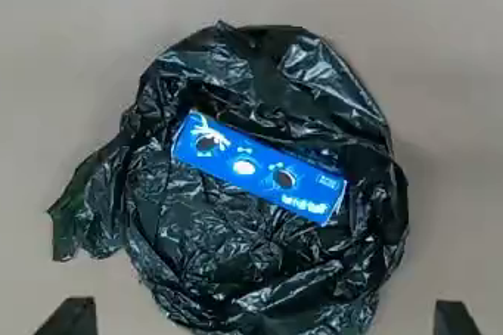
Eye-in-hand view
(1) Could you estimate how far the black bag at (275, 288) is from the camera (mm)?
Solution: I'd say 655 mm.
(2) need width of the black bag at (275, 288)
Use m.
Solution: Maybe 0.334 m.
